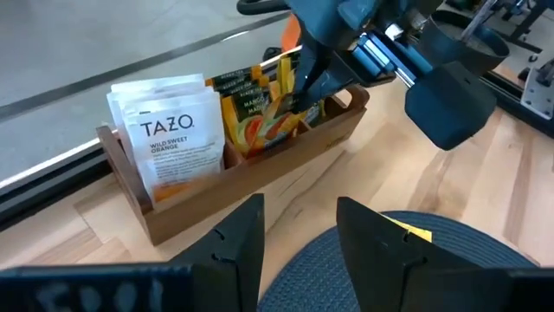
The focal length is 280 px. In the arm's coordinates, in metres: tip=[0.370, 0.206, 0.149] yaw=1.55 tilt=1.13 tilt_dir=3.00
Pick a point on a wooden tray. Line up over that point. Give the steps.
Wooden tray: pixel (260, 177)
Spot straight below the gripper: (249, 308)
Offset right in the picture ≈ -0.002 m
Offset up in the picture ≈ 0.102 m
Picture right, in the arm's axes = (cos(yaw), sin(yaw)) = (cos(1.55), sin(1.55)) = (0.021, 1.000)
Picture up, in the arm's axes = (-sin(yaw), cos(yaw)) = (-1.000, 0.021)
Move = offset right · picture right + offset up · picture up = -0.002 · (0.021, 1.000) + 0.102 · (-1.000, 0.021) = (-0.102, 0.000) m
Goal = tip + move = (0.370, 0.206) + (-0.102, 0.000) = (0.268, 0.206) m
Length of the move = √((-0.102)² + 0.000²) = 0.102 m
Already lined up (within 0.02 m)? 0.102 ≥ 0.02, so no
